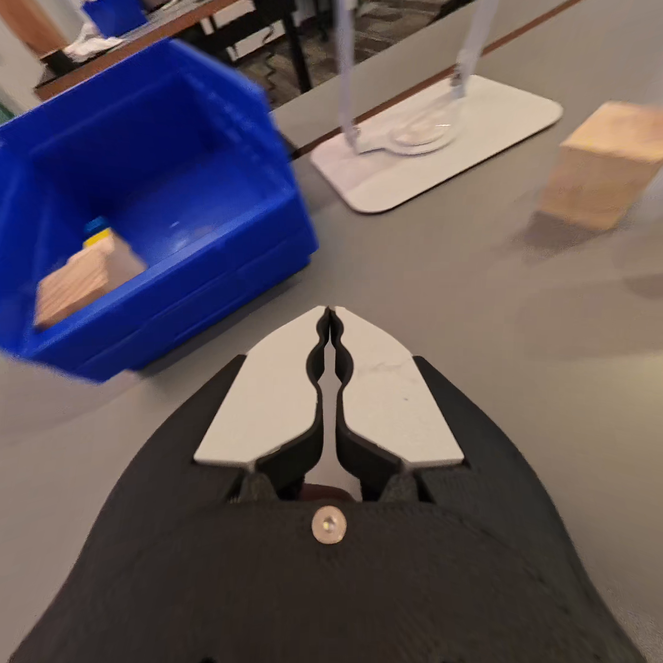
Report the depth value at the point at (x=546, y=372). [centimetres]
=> 16.3cm
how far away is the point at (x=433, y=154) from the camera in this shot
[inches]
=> 11.3in
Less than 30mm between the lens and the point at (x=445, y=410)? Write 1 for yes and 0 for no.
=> 0
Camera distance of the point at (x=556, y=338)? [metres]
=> 0.172m
